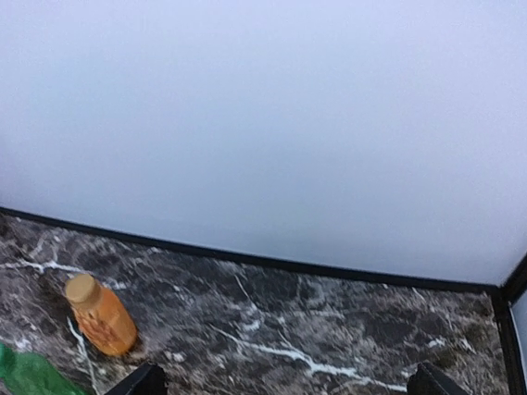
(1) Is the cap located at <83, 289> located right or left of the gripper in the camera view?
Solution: Left.
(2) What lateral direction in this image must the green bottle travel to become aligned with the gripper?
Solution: Right.
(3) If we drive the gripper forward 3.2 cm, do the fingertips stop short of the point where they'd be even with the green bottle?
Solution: Yes.
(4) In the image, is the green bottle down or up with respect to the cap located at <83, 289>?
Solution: Down.
